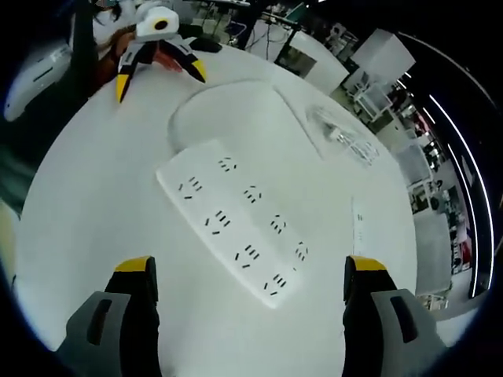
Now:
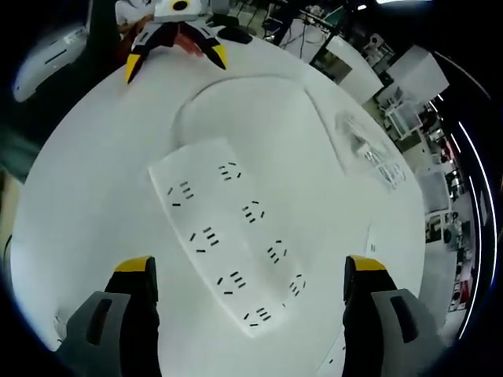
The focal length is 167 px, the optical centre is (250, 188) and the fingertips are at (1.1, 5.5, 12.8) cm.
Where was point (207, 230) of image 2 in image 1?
[218, 214]
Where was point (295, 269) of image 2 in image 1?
[296, 237]
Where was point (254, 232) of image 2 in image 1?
[256, 210]
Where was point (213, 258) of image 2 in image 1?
[227, 237]
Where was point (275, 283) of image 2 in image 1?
[282, 250]
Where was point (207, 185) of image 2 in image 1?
[212, 177]
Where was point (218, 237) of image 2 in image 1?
[229, 218]
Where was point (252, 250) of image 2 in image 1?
[257, 225]
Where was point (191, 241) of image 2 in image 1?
[206, 226]
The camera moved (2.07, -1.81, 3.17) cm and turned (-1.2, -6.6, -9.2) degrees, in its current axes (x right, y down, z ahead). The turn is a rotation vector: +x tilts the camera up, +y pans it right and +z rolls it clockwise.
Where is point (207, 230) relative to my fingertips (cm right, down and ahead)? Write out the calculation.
Match in image 1: (218, 214)
Lens distortion: small
Without the rotation = (218, 214) rotated by (1.2, 6.6, 9.2) degrees = (234, 206)
Shift in x = 234 - 207 = 27 px
Pixels from centre = 234 - 250 = -16 px
Depth = (focal length × move right - pixels from centre × move ahead) / shift = (167 × 2.07 - (-16) × 3.17) / 27 = (345.69 - (-50.72)) / 27 = 396.41 / 27 = 14.7 cm
Right of the camera ≈ -4.0 cm
Down from the camera ≈ 3.9 cm
From the fingertips = (right, down, depth) - fingertips = (-4.0, 3.9, 14.7) - (1.1, 5.5, 12.8) = (-5.1, -1.6, 1.9) cm
Between the fingers? no
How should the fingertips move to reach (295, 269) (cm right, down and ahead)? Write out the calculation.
Match in image 1: (296, 237)
Lens distortion: too large to triangulate
Depth by eye ≈ 15.7 cm
Right of the camera ≈ 4.7 cm
Down from the camera ≈ 8.5 cm
From the fingertips = (right, down, depth) - fingertips = (4.7, 8.5, 15.7) - (1.1, 5.5, 12.8) = (3.6, 3.0, 2.9) cm
Between the fingers? no
